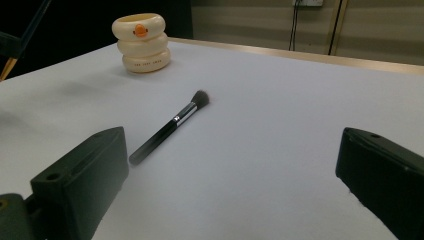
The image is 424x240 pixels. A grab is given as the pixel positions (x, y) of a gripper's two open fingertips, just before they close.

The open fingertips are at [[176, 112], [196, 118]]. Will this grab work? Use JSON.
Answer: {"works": true}

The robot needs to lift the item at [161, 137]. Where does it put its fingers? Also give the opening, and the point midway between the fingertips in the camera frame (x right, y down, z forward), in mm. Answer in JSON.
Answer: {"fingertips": [[164, 123], [183, 130]], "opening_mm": 33, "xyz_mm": [-49, 10, 280]}

